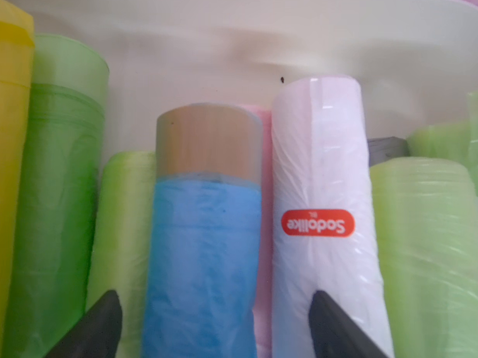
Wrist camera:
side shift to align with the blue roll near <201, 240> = 0.5 cm left
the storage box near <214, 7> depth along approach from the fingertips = 12.1 cm
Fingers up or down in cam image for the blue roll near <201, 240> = up
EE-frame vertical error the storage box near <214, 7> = 9.4 cm up
